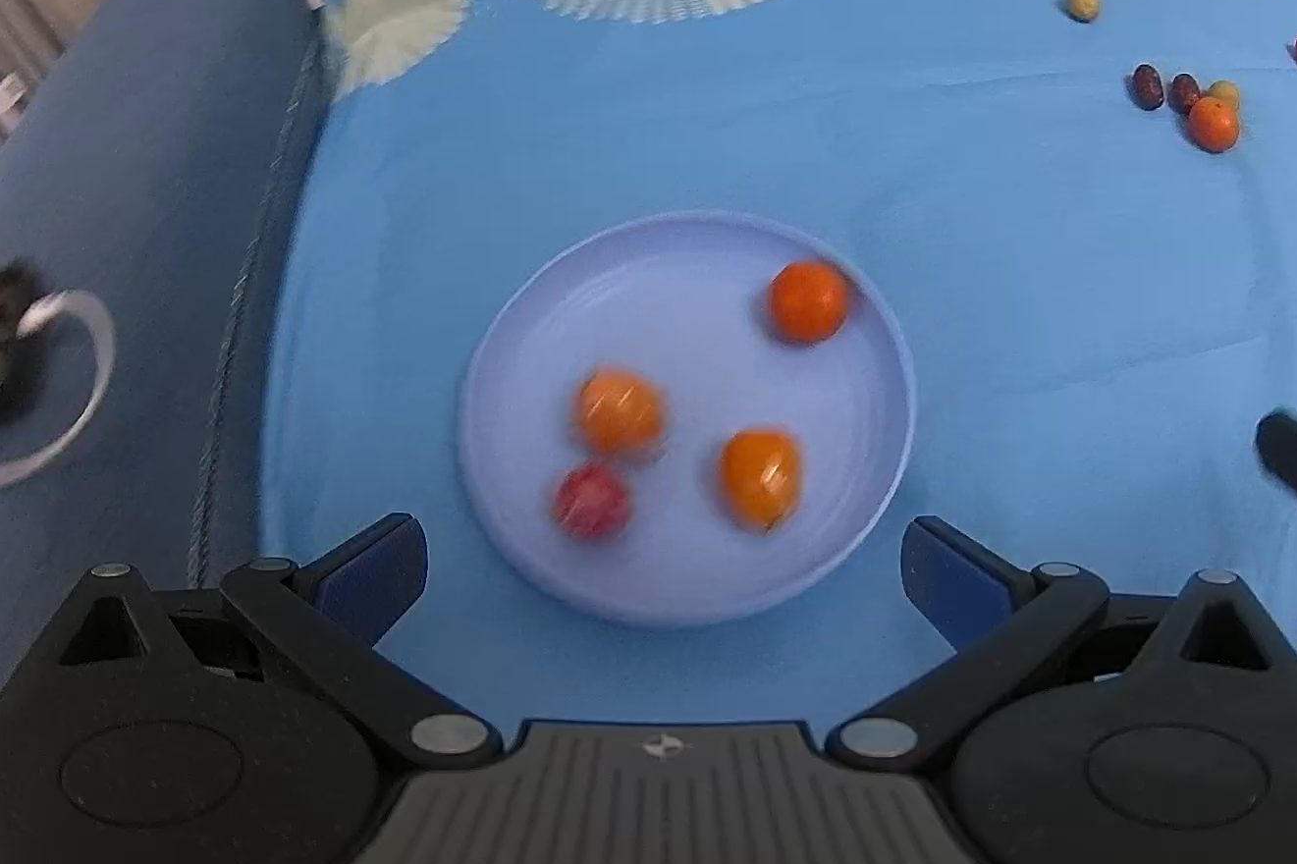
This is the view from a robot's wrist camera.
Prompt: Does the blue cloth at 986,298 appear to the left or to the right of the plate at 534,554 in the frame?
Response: right

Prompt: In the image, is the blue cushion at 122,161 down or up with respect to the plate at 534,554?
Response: up

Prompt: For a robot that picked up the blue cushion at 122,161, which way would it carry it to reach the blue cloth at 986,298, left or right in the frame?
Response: right

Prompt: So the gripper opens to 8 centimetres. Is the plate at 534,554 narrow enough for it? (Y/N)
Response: N

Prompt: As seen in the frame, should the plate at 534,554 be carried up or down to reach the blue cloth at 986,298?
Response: up

